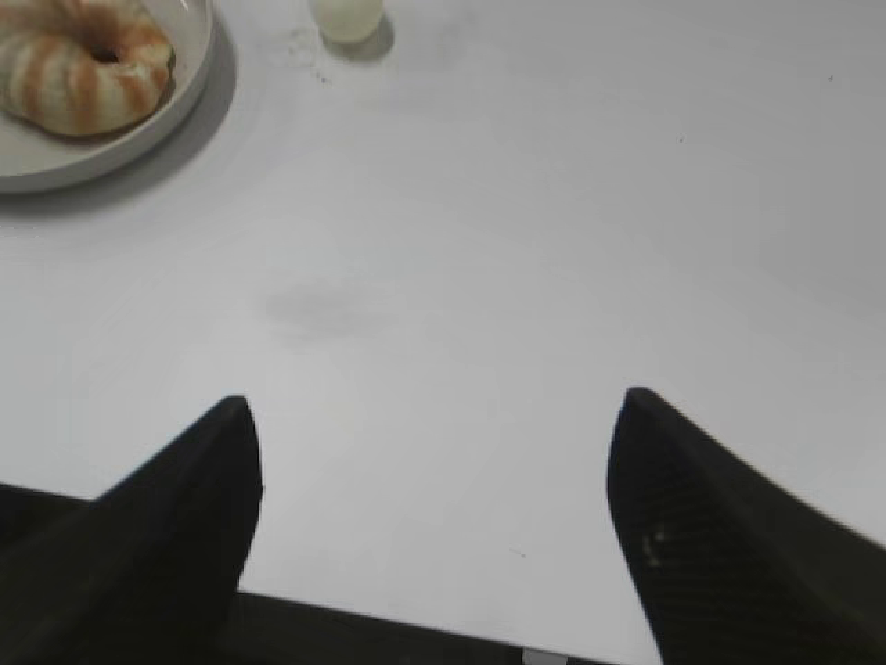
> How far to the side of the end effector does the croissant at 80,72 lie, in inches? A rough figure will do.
Left 7 inches
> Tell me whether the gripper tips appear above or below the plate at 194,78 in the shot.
Below
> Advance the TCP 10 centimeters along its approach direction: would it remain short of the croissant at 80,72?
Yes
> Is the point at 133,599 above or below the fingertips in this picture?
Below
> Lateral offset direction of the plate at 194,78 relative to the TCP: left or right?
Left
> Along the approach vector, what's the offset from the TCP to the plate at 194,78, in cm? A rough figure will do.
31 centimeters
